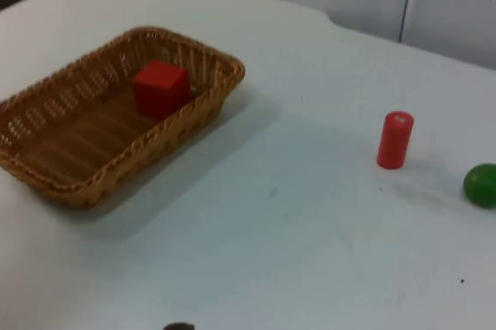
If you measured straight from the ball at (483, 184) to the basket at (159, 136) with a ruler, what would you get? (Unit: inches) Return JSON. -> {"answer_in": 12.9}
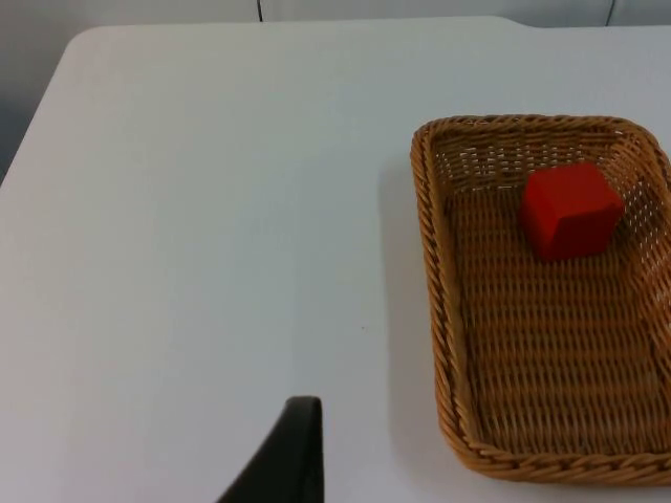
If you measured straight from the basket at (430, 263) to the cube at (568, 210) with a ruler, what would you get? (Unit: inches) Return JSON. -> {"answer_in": 4.3}
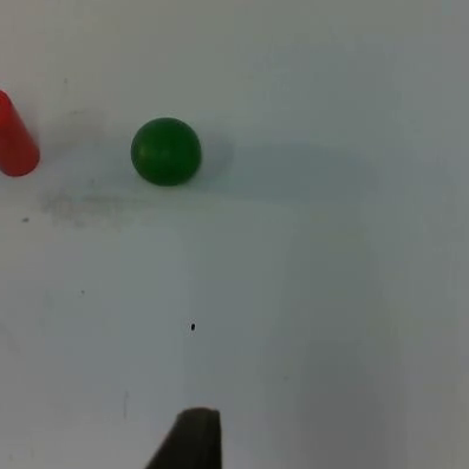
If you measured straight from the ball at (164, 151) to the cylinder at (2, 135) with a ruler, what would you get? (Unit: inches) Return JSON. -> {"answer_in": 3.8}
